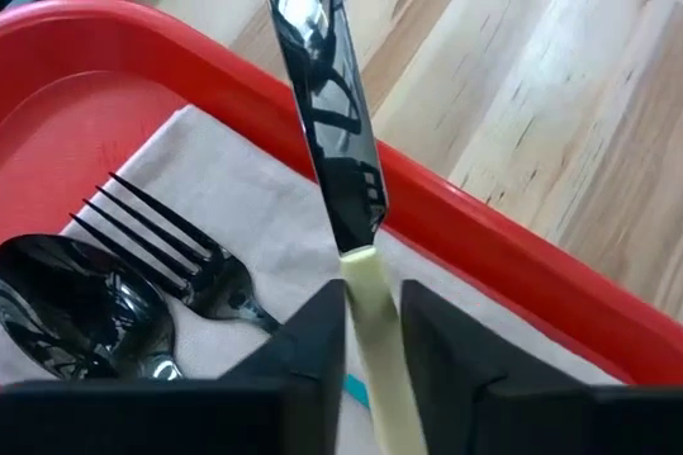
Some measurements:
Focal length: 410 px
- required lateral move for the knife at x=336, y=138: left
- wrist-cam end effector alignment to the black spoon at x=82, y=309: 9.6 cm to the left and 1.5 cm down
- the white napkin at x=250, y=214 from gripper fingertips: 7.6 cm
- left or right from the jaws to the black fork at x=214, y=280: left
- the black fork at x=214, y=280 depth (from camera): 15.7 cm
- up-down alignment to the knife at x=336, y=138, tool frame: 4.3 cm up
